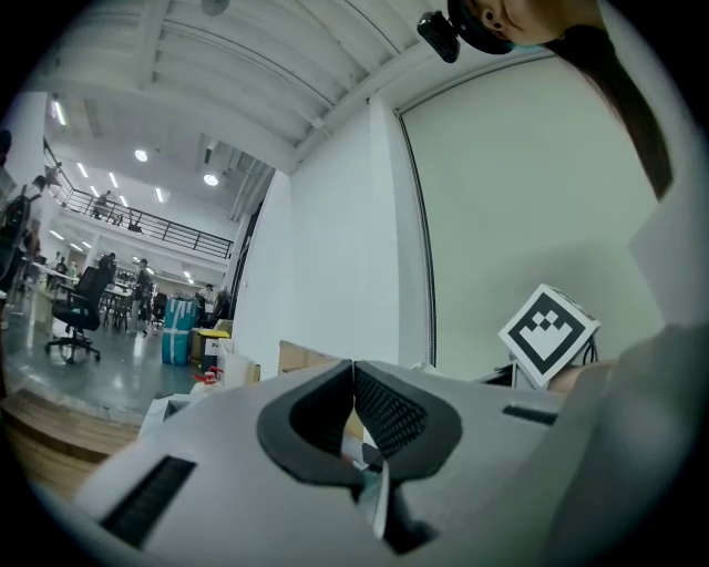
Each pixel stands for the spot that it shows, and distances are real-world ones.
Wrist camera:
Query: dist pixel (250, 247) to pixel (316, 156)?
Result: 1.60 metres
Query: Depth-wise, how much farther is pixel (250, 247) than pixel (478, 185)?
Result: 1.69 metres
Query: quick check: pixel (326, 267) or pixel (215, 270) closer to cam?
Result: pixel (326, 267)
Query: Guess how far pixel (236, 381) is from the lens.
Result: 1.04 metres
Query: Quick one: depth of pixel (316, 156)?
Result: 1.32 metres
Query: Where along the depth axis is pixel (229, 341), counting from the camera?
Result: 1.80 metres
